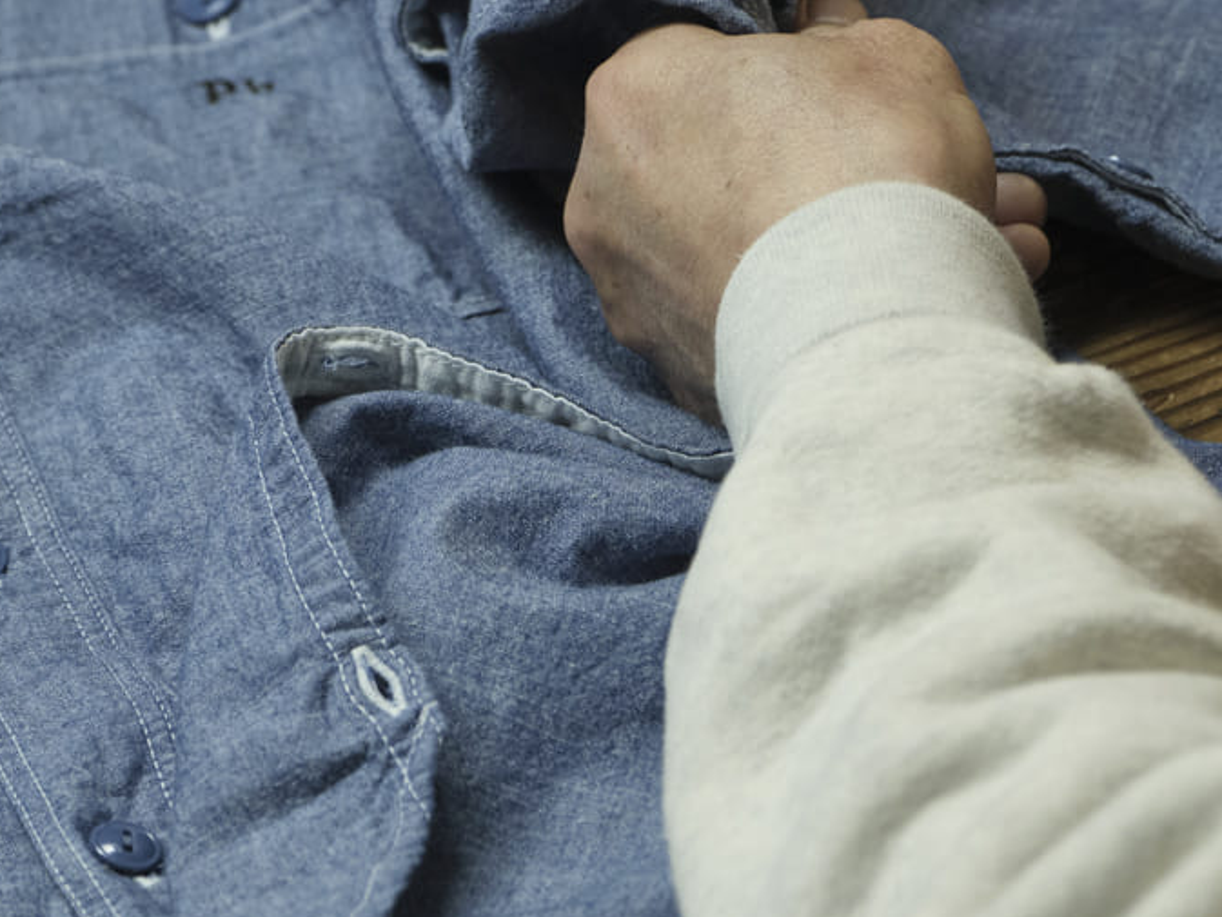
[INFO] closer to viewer the surface at (x=387, y=138) vs the surface at (x=271, y=509): The surface at (x=271, y=509).
[INFO] the shirt cuff at (x=859, y=282) z-depth: 25.1 inches.
[INFO] the surface at (x=908, y=727) depth estimate: 21.6 inches.
[INFO] camera range to the surface at (x=311, y=663): 27.4 inches.
[INFO] Euclidean distance the surface at (x=908, y=727) to the shirt cuff at (x=859, y=282): 4.9 inches.
[INFO] distance from the surface at (x=271, y=509) to the surface at (x=311, y=663): 1.8 inches.
